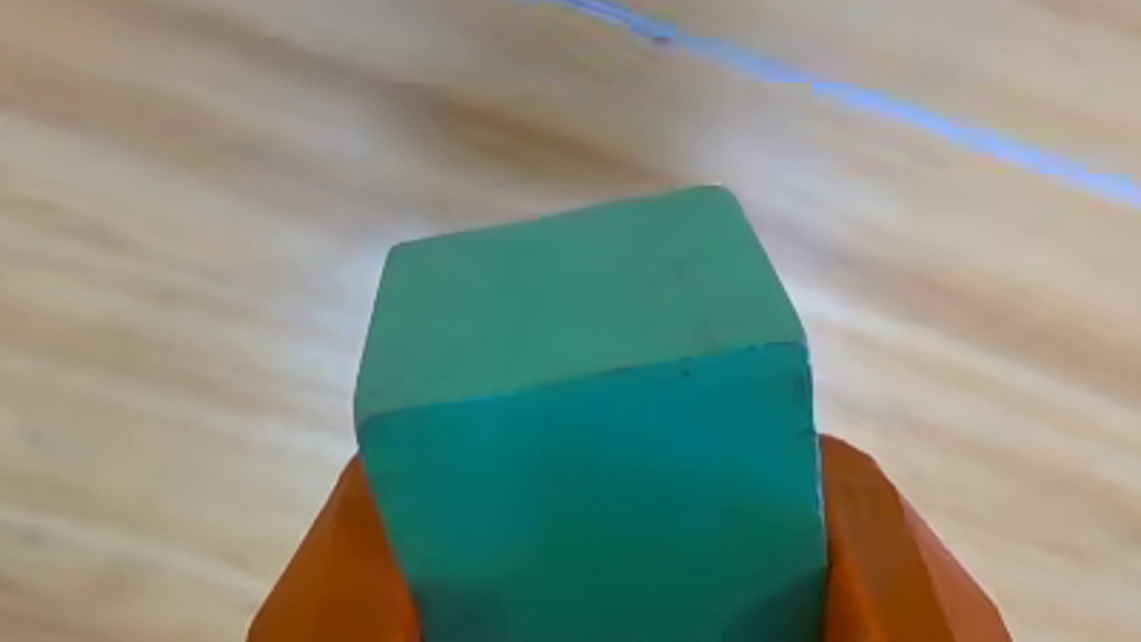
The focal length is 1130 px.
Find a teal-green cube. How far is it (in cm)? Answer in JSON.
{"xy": [586, 432], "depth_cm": 10.5}
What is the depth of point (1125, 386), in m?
0.216
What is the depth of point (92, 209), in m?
0.198
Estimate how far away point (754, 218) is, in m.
0.200
